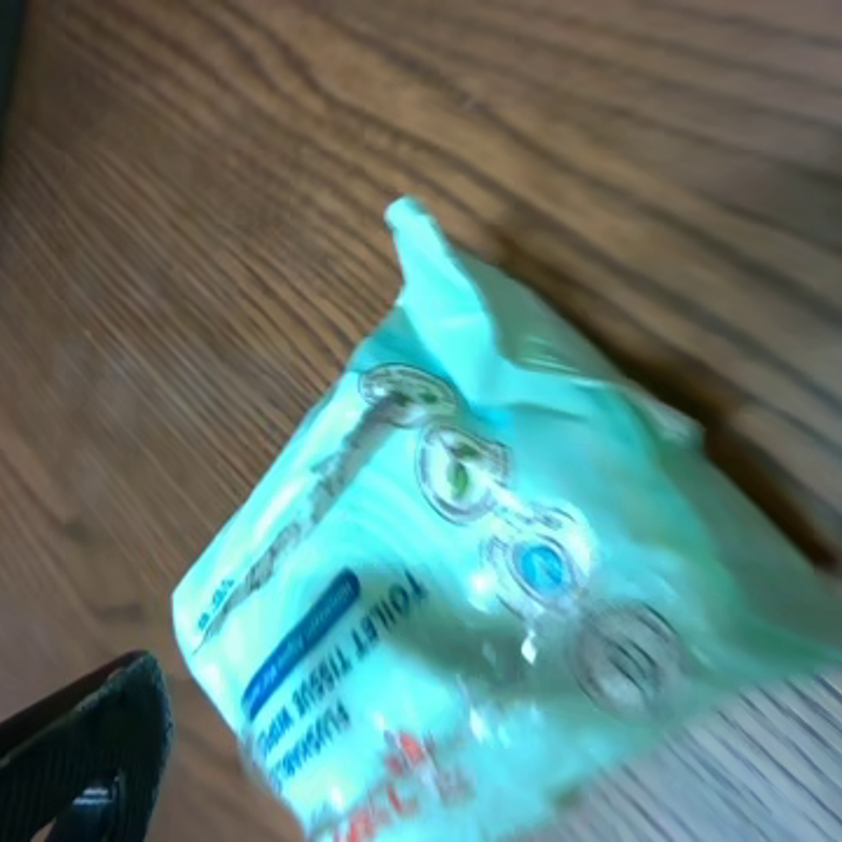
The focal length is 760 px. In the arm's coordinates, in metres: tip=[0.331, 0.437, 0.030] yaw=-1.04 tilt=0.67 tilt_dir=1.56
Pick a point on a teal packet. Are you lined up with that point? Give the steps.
Teal packet: pixel (497, 585)
Where the gripper would land, going straight down: (520, 686)
Error right in the picture ≈ -0.003 m
Error up in the picture ≈ 0.013 m
Picture right, in the arm's axes = (cos(yaw), sin(yaw)) = (cos(-1.04), sin(-1.04)) = (0.506, -0.862)
Picture up, in the arm's axes = (-sin(yaw), cos(yaw)) = (0.862, 0.506)
Move = error right · picture right + error up · picture up = -0.003 · (0.506, -0.862) + 0.013 · (0.862, 0.506) = (0.010, 0.009) m
New position = tip + move = (0.331, 0.437) + (0.010, 0.009) = (0.341, 0.446) m
Distance to move = √(0.010² + 0.009²) = 0.013 m
Lined up (within 0.02 m)? 0.013 < 0.02, so yes
